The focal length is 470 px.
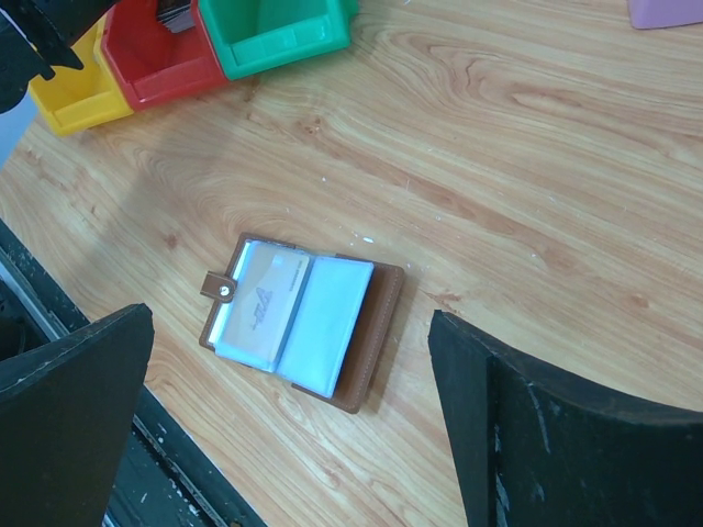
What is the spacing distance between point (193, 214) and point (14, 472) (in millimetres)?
382

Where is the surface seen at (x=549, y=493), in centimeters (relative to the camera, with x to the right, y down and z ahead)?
(3.1, 3.7, 7.8)

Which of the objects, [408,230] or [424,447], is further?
[408,230]

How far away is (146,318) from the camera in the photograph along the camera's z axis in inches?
5.52

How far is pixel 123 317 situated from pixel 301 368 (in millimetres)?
220

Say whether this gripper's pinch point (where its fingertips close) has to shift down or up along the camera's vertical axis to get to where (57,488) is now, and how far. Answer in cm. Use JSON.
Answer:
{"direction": "down", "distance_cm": 2.8}

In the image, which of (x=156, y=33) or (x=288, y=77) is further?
(x=156, y=33)

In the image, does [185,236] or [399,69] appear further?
[185,236]

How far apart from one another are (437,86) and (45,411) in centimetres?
36.4

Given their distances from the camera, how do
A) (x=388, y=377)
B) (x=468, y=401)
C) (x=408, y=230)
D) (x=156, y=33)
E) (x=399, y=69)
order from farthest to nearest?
(x=156, y=33)
(x=399, y=69)
(x=408, y=230)
(x=388, y=377)
(x=468, y=401)

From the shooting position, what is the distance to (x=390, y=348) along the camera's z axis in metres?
0.34

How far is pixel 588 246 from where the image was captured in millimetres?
309

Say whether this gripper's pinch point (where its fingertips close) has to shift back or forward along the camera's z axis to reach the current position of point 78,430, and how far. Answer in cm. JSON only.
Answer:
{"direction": "back", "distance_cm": 5.1}

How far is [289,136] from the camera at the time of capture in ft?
1.38

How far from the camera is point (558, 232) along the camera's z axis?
12.51 inches

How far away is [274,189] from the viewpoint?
411 millimetres

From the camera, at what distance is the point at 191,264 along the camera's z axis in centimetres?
42.2

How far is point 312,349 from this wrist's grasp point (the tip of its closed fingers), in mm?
190

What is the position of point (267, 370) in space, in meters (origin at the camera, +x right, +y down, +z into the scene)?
(-0.064, 0.081, 0.352)

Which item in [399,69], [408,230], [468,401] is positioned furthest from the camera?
[399,69]

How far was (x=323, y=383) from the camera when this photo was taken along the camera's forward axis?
0.31 m

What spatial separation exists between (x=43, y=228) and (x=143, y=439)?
294 mm

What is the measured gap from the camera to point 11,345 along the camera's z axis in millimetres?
442

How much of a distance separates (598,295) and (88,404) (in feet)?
0.94

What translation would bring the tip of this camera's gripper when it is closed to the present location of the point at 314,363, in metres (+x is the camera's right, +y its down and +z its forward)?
(-0.006, 0.052, 0.178)

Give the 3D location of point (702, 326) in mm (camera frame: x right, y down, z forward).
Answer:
(192, 35, 277)

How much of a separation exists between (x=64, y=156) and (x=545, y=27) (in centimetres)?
52.9
